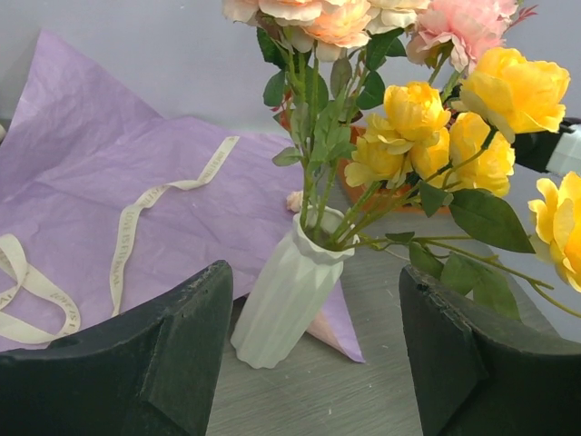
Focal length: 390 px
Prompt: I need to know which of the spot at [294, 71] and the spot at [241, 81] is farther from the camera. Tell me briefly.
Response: The spot at [241, 81].

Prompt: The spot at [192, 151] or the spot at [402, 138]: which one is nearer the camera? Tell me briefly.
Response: The spot at [402, 138].

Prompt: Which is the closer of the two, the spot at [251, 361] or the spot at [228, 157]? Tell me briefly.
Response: Going with the spot at [251, 361].

